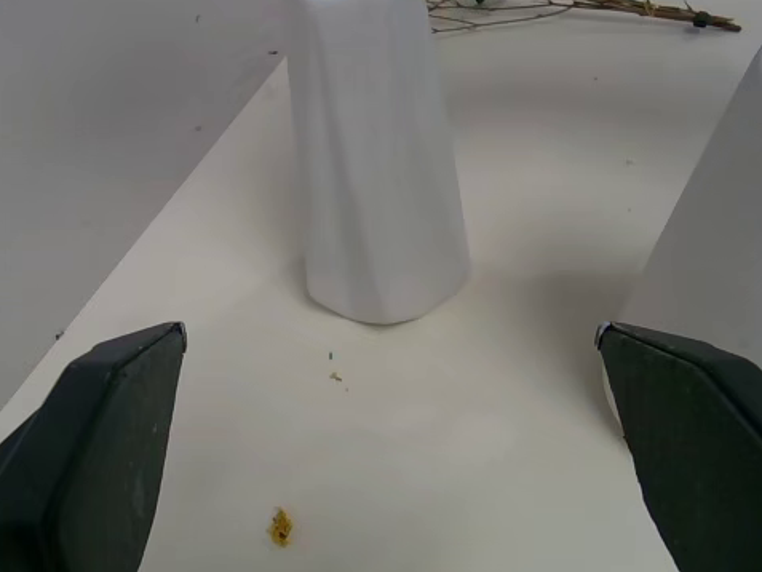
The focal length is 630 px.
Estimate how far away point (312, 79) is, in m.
0.219
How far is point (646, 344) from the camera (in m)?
0.089
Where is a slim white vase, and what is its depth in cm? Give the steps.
Pixel: (387, 240)
Endpoints: (296, 142), (448, 128)
Size in the image = √((448 - 296)² + (142 - 128)²) = 153 px
True size ≈ 5.8 cm
Depth = focal length × true size / size in the image = 630 × 5.8 / 153 = 23.9 cm
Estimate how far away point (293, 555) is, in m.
0.228
